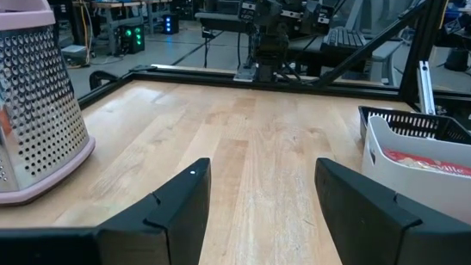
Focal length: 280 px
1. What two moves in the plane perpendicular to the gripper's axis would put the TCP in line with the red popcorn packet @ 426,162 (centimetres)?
right 23.9 centimetres and down 12.2 centimetres
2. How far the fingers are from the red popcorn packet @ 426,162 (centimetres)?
35.2 centimetres
